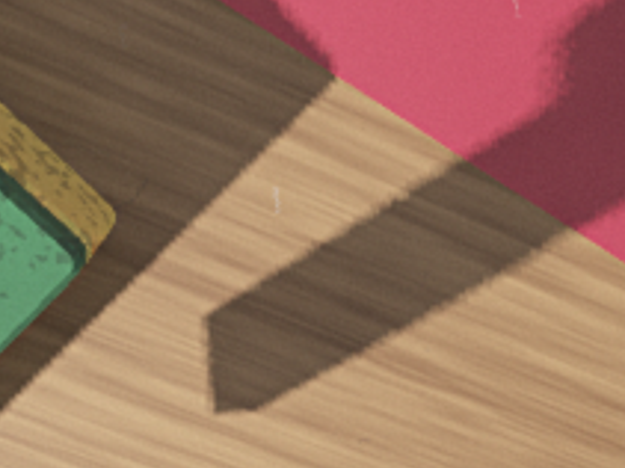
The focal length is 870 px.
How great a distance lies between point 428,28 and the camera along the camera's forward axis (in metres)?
0.14

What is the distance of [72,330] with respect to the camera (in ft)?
0.51

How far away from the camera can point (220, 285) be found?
155 millimetres

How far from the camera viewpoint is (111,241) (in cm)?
15.2

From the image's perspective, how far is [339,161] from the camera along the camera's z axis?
14.9cm

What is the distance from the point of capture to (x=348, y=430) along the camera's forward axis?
163mm

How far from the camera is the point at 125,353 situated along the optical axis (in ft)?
0.52

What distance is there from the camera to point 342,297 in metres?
0.16
